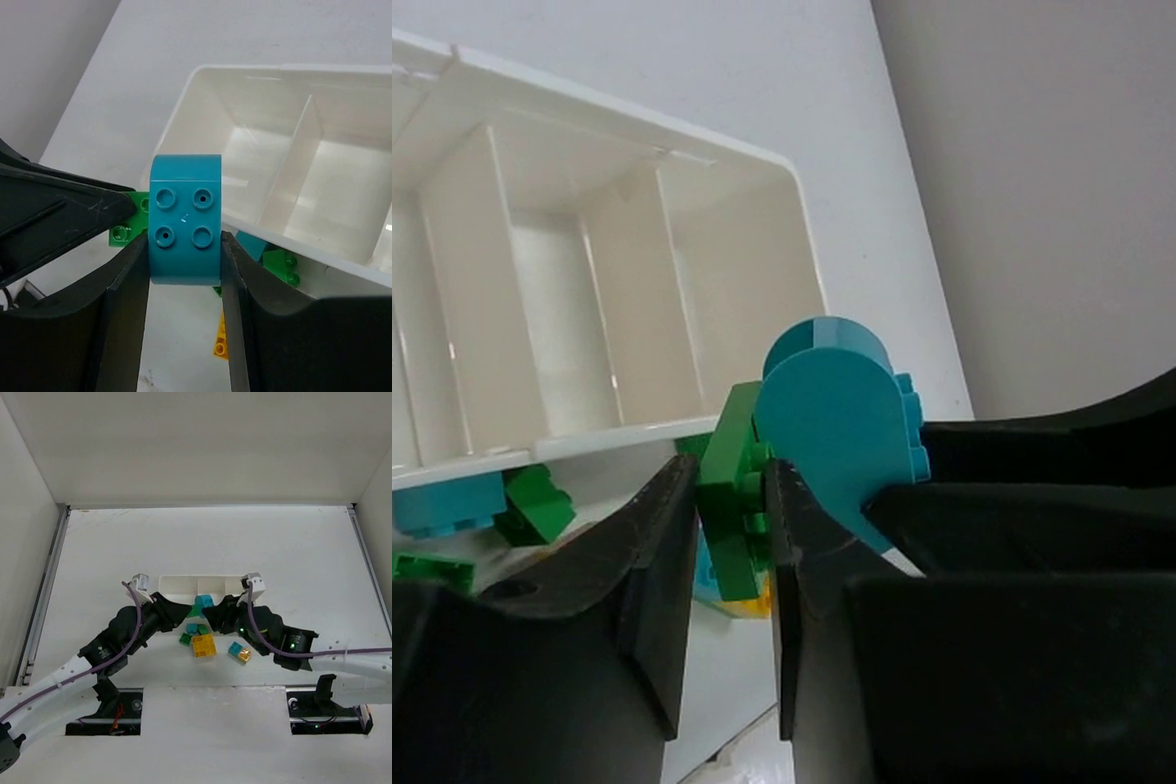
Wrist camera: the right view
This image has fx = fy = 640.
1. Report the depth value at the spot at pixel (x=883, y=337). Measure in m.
0.618 m
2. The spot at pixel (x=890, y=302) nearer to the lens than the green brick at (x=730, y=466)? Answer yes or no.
No
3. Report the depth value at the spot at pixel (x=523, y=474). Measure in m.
0.264 m
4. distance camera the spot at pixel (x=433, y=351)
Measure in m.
0.271 m
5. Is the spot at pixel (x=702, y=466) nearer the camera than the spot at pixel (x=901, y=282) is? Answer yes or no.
Yes
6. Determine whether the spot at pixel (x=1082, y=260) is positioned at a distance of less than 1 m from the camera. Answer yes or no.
Yes
